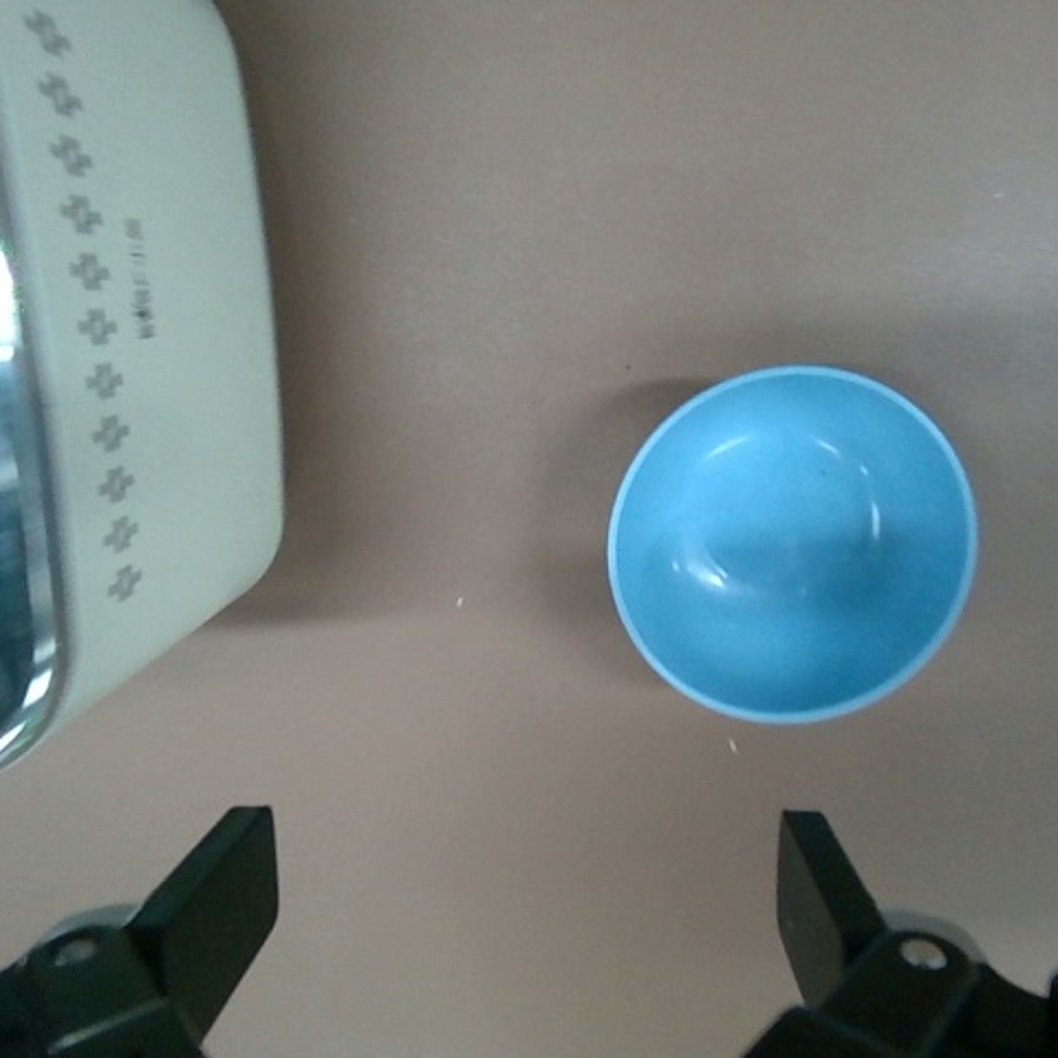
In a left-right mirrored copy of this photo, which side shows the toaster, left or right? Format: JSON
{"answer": "right"}
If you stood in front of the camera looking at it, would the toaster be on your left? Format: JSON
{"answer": "no"}
